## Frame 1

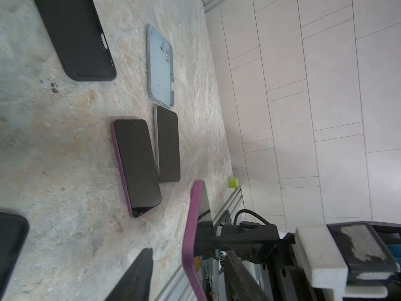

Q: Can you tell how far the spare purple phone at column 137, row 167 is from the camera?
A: 26.7 centimeters
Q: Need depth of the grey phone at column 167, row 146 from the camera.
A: 34.7 centimeters
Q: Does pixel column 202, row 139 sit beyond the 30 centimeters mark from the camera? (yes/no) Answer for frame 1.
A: Yes
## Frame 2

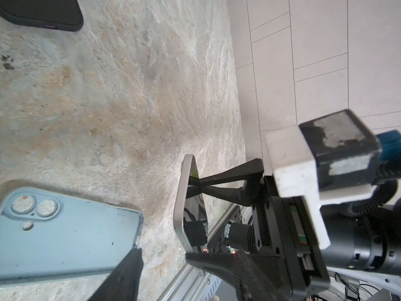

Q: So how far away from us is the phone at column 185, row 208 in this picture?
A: 13.5 centimeters
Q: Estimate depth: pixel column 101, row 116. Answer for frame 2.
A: 20.5 centimeters
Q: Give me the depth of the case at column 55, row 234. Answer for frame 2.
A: 15.4 centimeters
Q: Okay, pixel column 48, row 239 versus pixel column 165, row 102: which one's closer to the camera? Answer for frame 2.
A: Pixel column 48, row 239
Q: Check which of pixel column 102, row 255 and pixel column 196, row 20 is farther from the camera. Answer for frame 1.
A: Pixel column 196, row 20
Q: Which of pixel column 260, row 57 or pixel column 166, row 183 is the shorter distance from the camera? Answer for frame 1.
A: Pixel column 166, row 183
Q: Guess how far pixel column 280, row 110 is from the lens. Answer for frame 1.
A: 68.5 centimeters
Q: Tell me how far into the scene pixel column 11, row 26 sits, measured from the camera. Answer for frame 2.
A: 14.5 centimeters
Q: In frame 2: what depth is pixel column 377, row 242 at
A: 14.3 centimeters
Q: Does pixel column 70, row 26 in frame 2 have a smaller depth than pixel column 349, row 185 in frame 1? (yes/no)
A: Yes
